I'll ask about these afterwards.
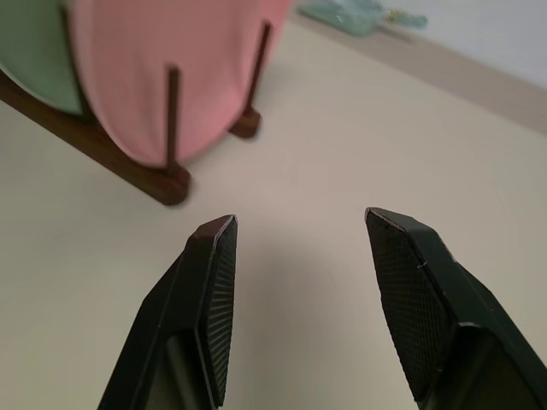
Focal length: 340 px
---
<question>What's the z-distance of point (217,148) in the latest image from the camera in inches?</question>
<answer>11.3 inches</answer>
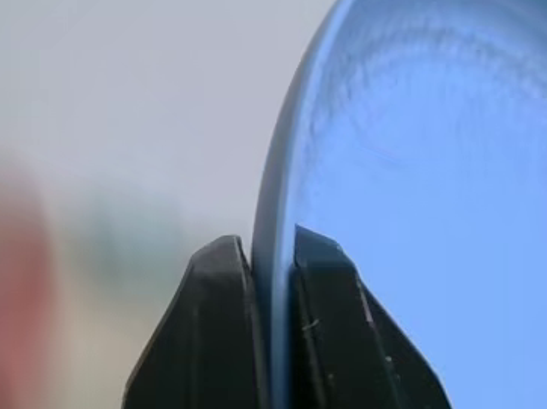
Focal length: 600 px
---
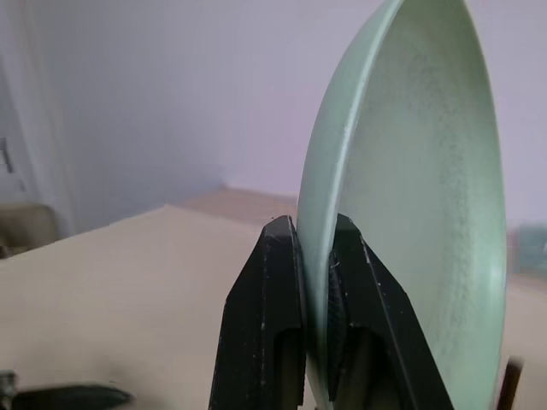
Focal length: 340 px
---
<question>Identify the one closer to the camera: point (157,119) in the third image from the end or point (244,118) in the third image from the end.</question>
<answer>Point (157,119) in the third image from the end</answer>
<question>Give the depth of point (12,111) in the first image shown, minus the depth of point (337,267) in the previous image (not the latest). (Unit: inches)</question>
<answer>7.4 inches</answer>
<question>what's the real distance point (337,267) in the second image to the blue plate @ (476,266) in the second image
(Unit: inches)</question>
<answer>3.2 inches</answer>
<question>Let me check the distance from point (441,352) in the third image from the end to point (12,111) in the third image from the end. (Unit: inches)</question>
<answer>12.9 inches</answer>
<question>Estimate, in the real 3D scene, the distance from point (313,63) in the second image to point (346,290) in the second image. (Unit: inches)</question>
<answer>1.5 inches</answer>
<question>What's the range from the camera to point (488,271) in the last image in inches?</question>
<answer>7.7 inches</answer>
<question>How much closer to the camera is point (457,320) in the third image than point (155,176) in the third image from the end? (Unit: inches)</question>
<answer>1.5 inches</answer>
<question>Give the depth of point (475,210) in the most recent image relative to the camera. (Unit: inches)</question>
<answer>7.7 inches</answer>
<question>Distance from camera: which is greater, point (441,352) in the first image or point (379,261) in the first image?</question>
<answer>Point (379,261) in the first image</answer>
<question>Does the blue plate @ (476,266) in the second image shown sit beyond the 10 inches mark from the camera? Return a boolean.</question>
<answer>False</answer>
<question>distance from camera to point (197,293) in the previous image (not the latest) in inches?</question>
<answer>2.9 inches</answer>
